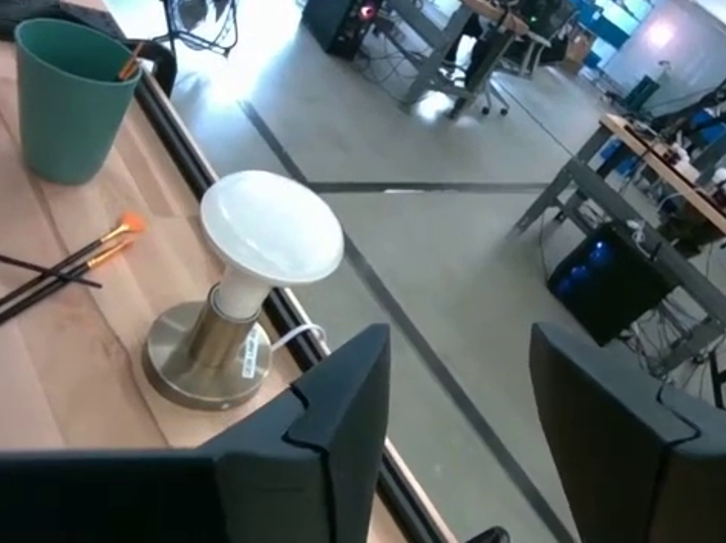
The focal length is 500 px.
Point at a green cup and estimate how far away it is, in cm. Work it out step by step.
Location: (75, 98)
Endpoints: (76, 25), (83, 182)
Span in the image = sqrt((83 - 76)**2 + (182 - 25)**2) = 157 px
Actual span ~ 13.5 cm
Depth = focal length * actual span / span in the image = 500 * 13.5 / 157 = 43.0 cm
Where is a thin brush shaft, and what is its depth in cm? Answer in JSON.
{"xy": [88, 250], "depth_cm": 42.0}
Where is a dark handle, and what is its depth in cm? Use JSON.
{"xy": [153, 52], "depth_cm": 63.6}
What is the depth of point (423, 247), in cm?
238.3
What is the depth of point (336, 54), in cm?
347.1
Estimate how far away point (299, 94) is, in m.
2.801
